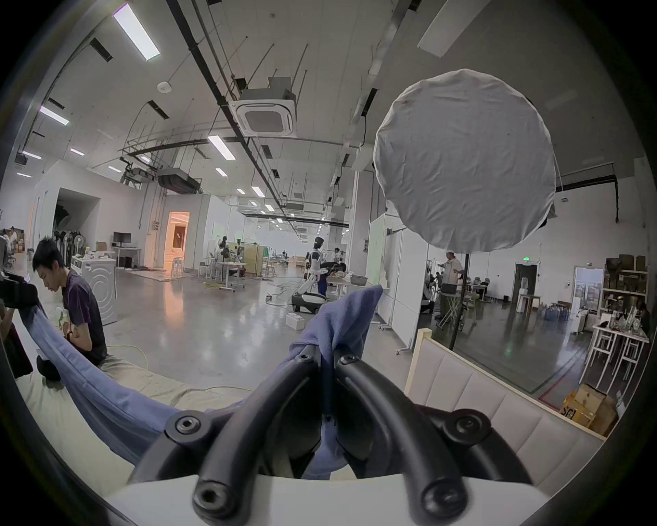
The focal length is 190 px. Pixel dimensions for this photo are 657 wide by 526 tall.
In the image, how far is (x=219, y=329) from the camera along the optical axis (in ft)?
8.00

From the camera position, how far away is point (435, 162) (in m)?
0.64

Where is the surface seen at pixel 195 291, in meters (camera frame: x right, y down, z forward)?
(-3.331, 0.695, 4.120)

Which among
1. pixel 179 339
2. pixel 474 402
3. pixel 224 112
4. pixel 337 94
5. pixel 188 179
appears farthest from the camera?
pixel 188 179

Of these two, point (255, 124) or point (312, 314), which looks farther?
point (312, 314)

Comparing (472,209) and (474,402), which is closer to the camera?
(474,402)

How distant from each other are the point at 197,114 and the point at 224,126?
0.86 metres

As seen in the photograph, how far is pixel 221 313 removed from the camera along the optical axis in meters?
3.07

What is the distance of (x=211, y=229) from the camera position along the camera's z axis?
20.036ft

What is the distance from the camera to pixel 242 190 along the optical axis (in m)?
6.88

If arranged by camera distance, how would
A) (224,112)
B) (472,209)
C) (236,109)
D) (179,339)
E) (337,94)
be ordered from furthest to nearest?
(337,94), (224,112), (236,109), (179,339), (472,209)

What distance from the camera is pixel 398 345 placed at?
101.69 inches

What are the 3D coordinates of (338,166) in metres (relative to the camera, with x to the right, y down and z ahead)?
(0.319, -3.239, 5.966)

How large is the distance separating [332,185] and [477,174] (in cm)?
680.3

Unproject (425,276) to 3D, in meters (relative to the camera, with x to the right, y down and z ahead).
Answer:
(1.227, 0.168, 2.260)

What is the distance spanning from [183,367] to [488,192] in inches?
101.47

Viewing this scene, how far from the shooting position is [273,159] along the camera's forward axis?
633.6 centimetres

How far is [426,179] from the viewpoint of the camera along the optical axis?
2.340 feet

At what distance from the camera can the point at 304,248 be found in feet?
22.61

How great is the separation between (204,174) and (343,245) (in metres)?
5.93

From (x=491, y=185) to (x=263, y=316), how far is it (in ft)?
11.54

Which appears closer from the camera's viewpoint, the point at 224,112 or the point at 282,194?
the point at 224,112

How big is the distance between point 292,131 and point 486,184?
3.22m
